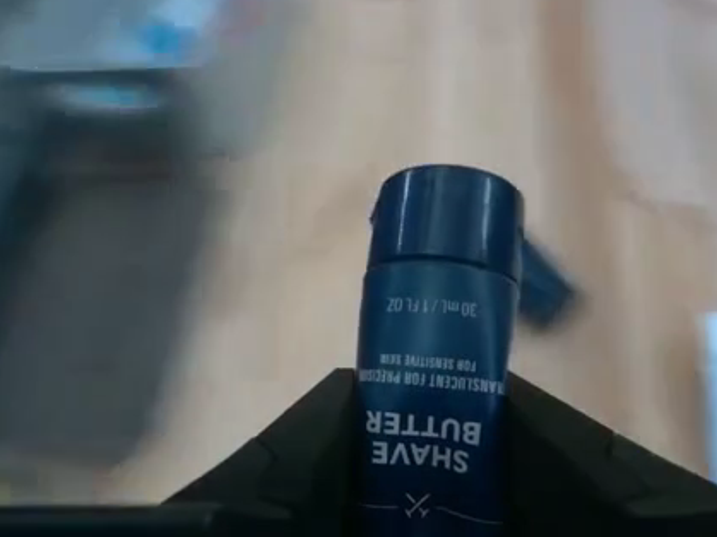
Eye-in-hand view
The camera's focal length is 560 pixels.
[request] Tell me which of the dark navy mini tube at (444, 296) and the spot at (599, 348) sits nearer to the lens.
[reply] The dark navy mini tube at (444, 296) is in front.
[request] closest to cam between the spot at (17, 495) and the spot at (264, 65)?
[reply] The spot at (17, 495), by the look of it.
[request] So how far away from us is the spot at (29, 519) in this picture (centimetres)? Roughly is fine.
[reply] Somewhere near 3 cm.
[request] What's nearer the camera in this picture, the spot at (219, 207) or the spot at (408, 231)?
[reply] the spot at (408, 231)
[request] Range to the spot at (406, 81) (centimetres)? Roughly is fine.
[reply] I'd say 36 cm.
[request] how far between the spot at (406, 81) and the spot at (408, 231)
(in centimetres) Roughly is fine.
[reply] I get 29 cm.
